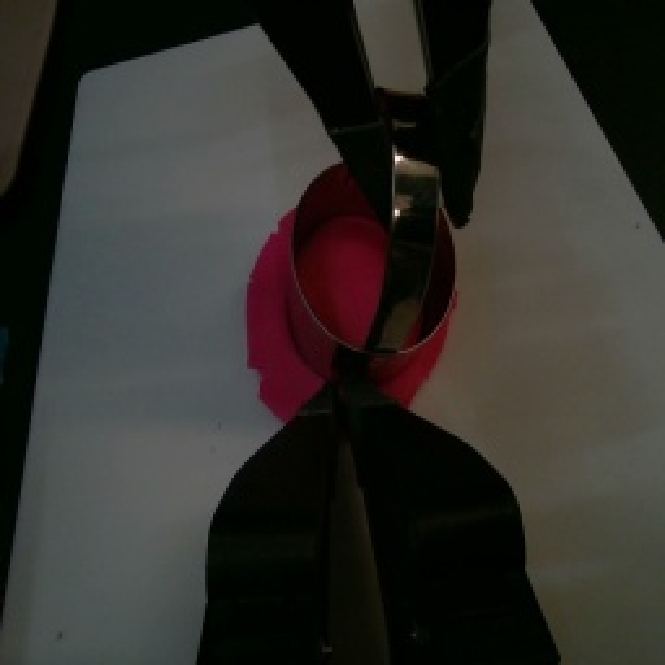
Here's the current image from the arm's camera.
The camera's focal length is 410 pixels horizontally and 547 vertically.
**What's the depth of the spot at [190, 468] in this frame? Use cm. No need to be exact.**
15 cm

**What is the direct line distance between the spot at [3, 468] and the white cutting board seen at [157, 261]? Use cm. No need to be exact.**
9 cm

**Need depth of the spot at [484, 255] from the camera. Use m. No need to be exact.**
0.17 m

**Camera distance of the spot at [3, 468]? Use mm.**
162 mm

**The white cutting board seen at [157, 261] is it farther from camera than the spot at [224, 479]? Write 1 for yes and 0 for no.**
1

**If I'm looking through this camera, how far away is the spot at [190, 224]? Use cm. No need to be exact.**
20 cm

